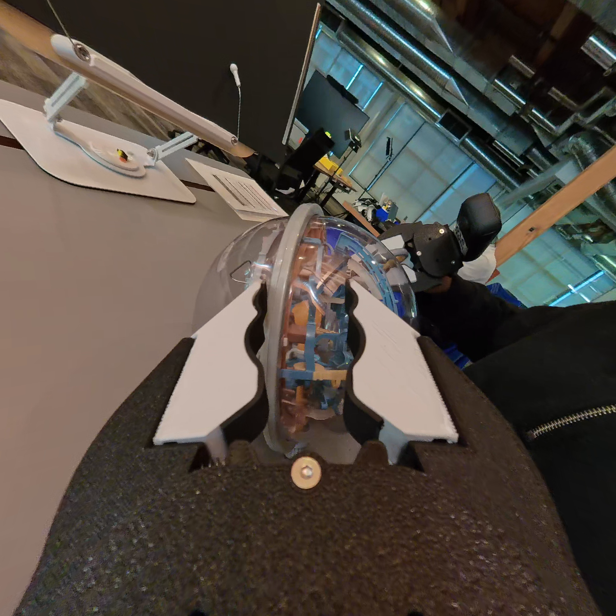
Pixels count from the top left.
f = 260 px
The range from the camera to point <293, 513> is 5 centimetres.
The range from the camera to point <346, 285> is 14 centimetres.
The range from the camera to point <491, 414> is 7 centimetres.
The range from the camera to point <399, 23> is 399 centimetres.
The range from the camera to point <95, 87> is 235 centimetres.
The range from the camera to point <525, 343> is 34 centimetres.
